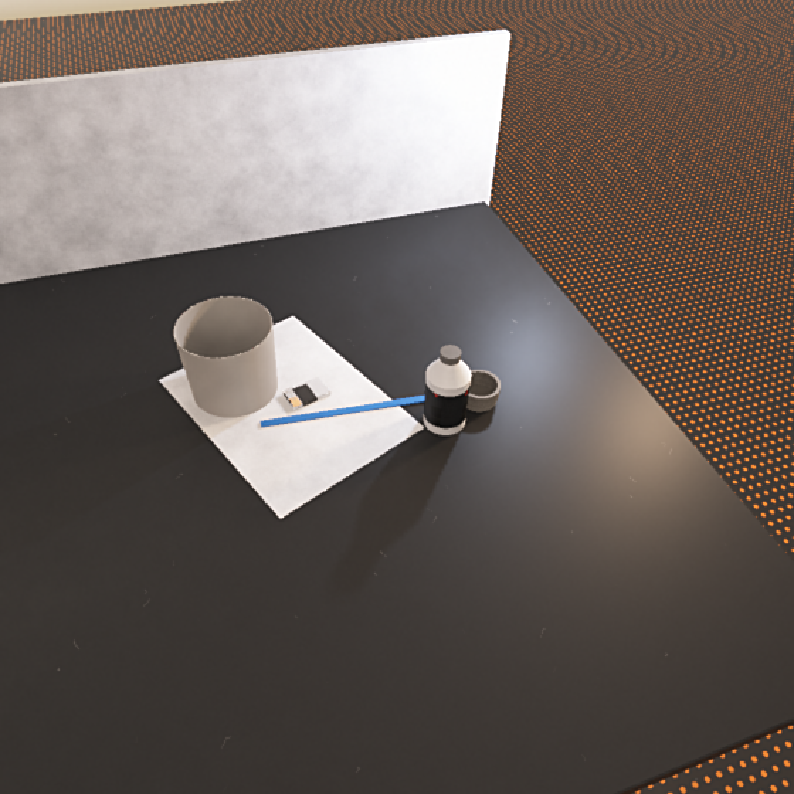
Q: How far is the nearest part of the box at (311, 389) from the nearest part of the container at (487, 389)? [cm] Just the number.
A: 20.4
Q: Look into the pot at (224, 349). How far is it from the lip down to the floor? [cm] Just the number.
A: 11.9
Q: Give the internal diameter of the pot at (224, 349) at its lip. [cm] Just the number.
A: 14.3
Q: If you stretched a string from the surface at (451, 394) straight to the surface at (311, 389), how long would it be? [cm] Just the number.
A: 24.5
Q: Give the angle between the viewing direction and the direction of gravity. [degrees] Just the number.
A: 45
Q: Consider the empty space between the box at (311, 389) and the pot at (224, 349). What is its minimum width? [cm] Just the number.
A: 1.1
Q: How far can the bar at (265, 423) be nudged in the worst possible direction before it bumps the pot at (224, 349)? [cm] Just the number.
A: 2.3
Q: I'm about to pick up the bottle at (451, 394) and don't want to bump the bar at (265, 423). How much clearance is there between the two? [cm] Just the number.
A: 1.3
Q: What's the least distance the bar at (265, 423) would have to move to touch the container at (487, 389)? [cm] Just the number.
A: 5.2
